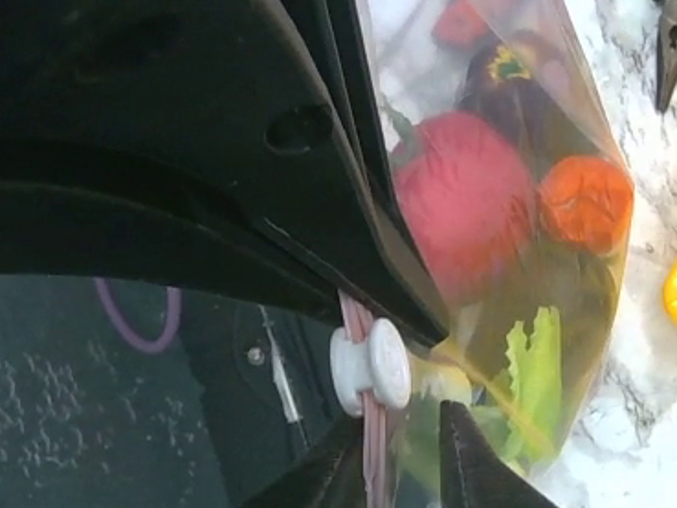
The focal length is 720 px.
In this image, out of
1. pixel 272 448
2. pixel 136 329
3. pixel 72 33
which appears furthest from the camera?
pixel 136 329

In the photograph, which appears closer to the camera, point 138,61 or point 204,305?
point 138,61

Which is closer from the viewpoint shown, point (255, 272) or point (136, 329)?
point (255, 272)

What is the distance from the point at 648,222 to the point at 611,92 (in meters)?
0.084

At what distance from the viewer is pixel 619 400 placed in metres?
0.407

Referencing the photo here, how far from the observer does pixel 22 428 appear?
529mm

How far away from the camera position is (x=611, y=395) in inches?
16.08

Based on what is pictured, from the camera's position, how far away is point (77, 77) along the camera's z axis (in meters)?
0.059

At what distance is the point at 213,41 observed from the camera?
0.064 metres

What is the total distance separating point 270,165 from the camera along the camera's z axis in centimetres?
9.1

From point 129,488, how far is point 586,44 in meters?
0.418

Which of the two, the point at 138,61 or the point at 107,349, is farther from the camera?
the point at 107,349

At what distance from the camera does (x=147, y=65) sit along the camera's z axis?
0.206 feet

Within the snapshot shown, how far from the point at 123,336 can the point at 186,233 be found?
1.449ft

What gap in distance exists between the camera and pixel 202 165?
3.38 inches

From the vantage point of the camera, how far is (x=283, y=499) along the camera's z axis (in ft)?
0.299

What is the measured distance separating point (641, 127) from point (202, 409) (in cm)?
33.5

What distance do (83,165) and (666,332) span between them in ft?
1.303

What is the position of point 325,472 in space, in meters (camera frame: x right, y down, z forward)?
(-0.002, 0.031, 0.101)

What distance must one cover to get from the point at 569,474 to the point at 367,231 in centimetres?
35.4

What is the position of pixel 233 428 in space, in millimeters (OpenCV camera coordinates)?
(-68, 116, 480)

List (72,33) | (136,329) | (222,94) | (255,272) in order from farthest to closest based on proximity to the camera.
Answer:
1. (136,329)
2. (255,272)
3. (222,94)
4. (72,33)

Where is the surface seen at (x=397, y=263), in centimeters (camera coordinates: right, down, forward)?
(1.0, 0.2, 12.4)
